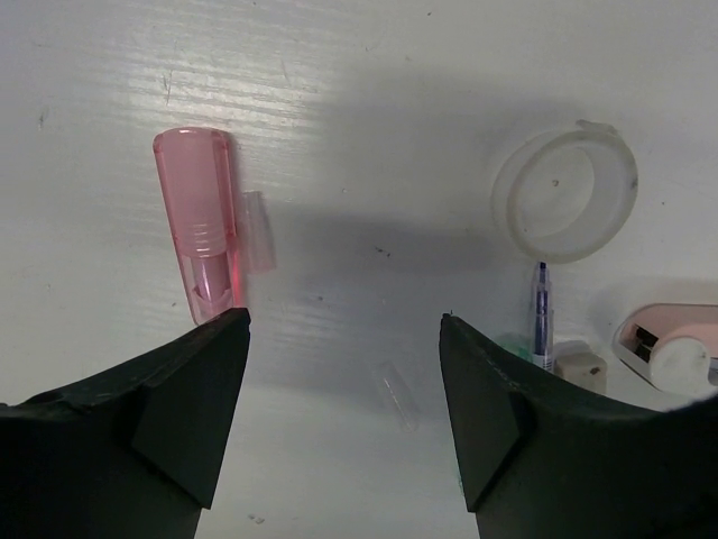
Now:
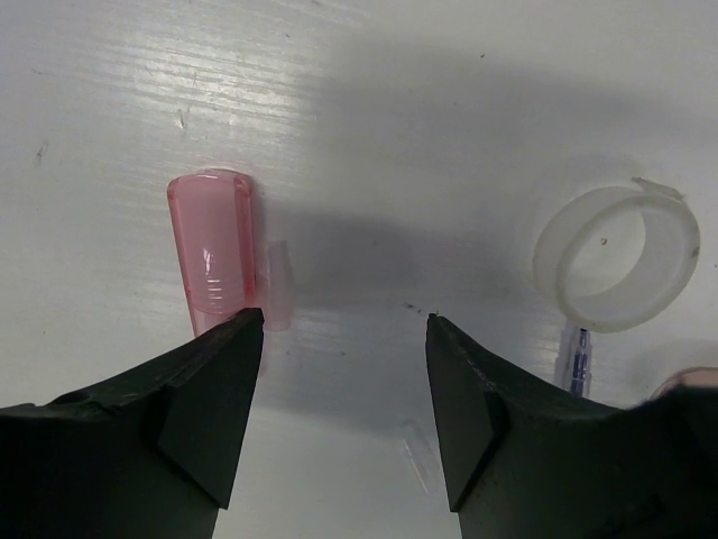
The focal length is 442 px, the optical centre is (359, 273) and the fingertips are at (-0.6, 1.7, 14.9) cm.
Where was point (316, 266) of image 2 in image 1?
[291, 214]
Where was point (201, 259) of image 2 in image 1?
[185, 207]
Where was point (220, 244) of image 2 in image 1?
[202, 192]
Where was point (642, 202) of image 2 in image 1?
[581, 137]
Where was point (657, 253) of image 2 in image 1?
[603, 189]
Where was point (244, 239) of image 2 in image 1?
[223, 188]
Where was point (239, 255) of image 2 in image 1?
[219, 202]
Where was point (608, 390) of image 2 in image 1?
[571, 326]
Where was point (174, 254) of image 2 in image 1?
[162, 207]
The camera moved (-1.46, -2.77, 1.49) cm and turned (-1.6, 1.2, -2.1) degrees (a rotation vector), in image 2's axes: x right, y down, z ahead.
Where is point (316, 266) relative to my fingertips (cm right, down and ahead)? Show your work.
Same point in image 1: (291, 214)
Lens distortion: small
Without the rotation = (291, 214) rotated by (1.6, -1.2, 2.1) degrees = (284, 199)
Disparity in y = 199 − 266 = -67 px
Pixels from centre = 199 − 273 = -74 px
Depth = (focal length × move down − pixels from centre × move ahead) ÷ disparity = (442 × (-2.77) − (-74) × 1.49) ÷ (-67) = (-1224.34 − (-110.26)) ÷ (-67) = -1114.08 ÷ (-67) = 16.6 cm
Right of the camera = (x − centre x) × depth ÷ focal length = (316 − 359) × 16.6 ÷ 442 = -1.6 cm
Down from the camera = (y − centre y) × depth ÷ focal length = (266 − 273) × 16.6 ÷ 442 = -0.3 cm
From the fingertips = (right, down, depth) − fingertips = (-1.6, -0.3, 16.6) − (-0.6, 1.7, 14.9) = (-1.0, -2.0, 1.7) cm
Between the fingers? no
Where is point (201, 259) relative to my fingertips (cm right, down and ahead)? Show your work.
Same point in image 1: (185, 207)
Lens distortion: small
Without the rotation = (185, 207) rotated by (1.6, -1.2, 2.1) degrees = (176, 187)
Disparity in y = 187 − 259 = -72 px
Pixels from centre = 187 − 273 = -86 px
Depth = (focal length × move down − pixels from centre × move ahead) ÷ disparity = (442 × (-2.77) − (-86) × 1.49) ÷ (-72) = (-1224.34 − (-128.14)) ÷ (-72) = -1096.2 ÷ (-72) = 15.2 cm
Right of the camera = (x − centre x) × depth ÷ focal length = (201 − 359) × 15.2 ÷ 442 = -5.4 cm
Down from the camera = (y − centre y) × depth ÷ focal length = (259 − 273) × 15.2 ÷ 442 = -0.5 cm
From the fingertips = (right, down, depth) − fingertips = (-5.4, -0.5, 15.2) − (-0.6, 1.7, 14.9) = (-4.8, -2.2, 0.3) cm
Between the fingers? no
